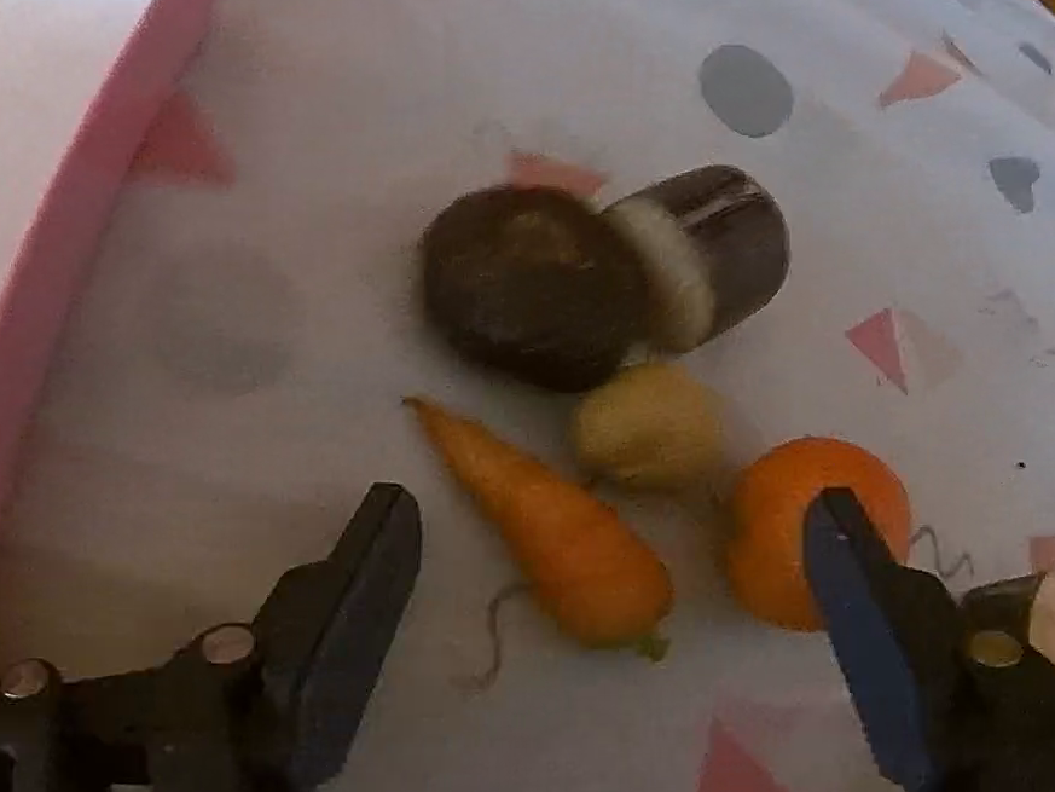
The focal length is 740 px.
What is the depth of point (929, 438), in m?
0.19
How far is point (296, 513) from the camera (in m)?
0.11
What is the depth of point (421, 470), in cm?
12.5
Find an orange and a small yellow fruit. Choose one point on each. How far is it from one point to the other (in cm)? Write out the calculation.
Orange: at (775, 491), depth ≈ 13.4 cm
Small yellow fruit: at (648, 431), depth ≈ 13.0 cm
Gap across the image ≈ 2.8 cm
Depth gap = 13.4 - 13.0 = 0.4 cm
Straight-line distance = √(gap across the image² + depth gap²) = √(2.8² + 0.4²) = 2.8 cm
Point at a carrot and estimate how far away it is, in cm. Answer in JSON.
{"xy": [593, 573], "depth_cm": 11.5}
